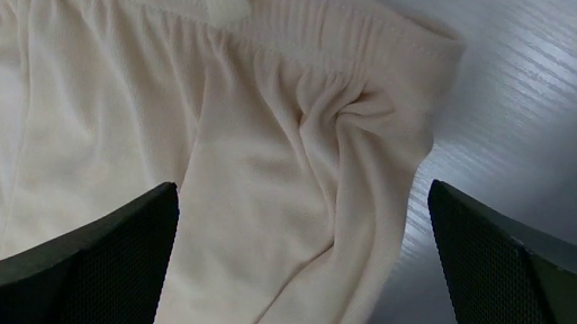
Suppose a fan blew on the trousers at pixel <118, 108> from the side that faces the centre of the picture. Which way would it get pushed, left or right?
Left.

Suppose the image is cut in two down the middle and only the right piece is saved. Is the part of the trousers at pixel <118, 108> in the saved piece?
No.

